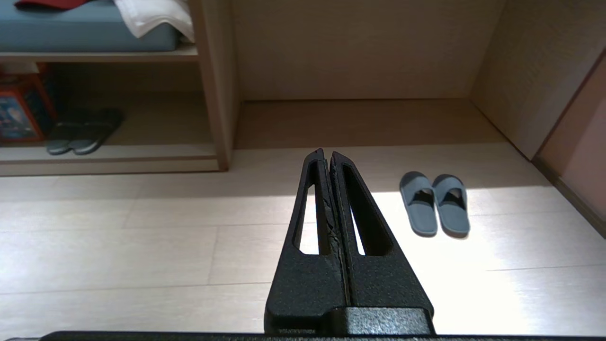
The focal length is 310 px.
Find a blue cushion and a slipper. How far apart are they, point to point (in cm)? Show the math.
Blue cushion: at (87, 29), depth ≈ 81.4 cm
Slipper: at (415, 188), depth ≈ 99.9 cm
Gap in the image plane ≈ 104.3 cm
Depth gap = 99.9 - 81.4 = 18.5 cm
Total distance = sqrt(gap in the image plane^2 + depth gap^2) = sqrt(104.3^2 + 18.5^2) = 105.9 cm
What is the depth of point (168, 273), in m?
0.81
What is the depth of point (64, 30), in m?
0.81
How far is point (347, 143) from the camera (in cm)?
126.8
